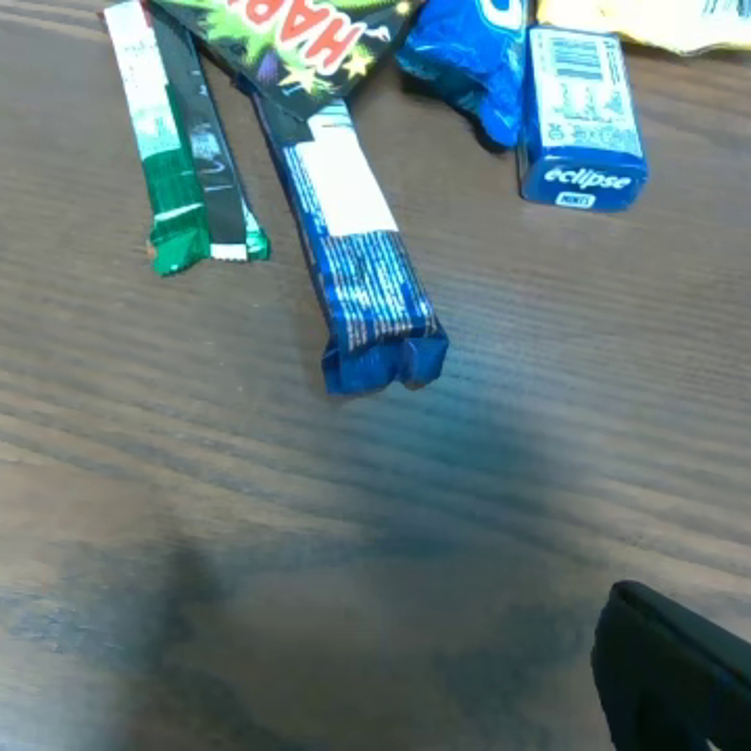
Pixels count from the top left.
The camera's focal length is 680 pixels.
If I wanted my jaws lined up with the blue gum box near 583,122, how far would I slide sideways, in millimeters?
right by 107 millimeters
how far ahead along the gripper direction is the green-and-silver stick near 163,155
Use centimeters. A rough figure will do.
16 centimeters
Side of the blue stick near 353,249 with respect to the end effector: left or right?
right
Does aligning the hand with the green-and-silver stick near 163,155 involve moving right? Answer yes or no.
no
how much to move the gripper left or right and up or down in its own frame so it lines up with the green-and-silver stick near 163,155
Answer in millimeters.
left by 38 millimeters, up by 39 millimeters
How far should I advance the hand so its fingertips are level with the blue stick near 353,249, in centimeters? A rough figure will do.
13 centimeters
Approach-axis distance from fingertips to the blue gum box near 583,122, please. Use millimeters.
181 millimeters
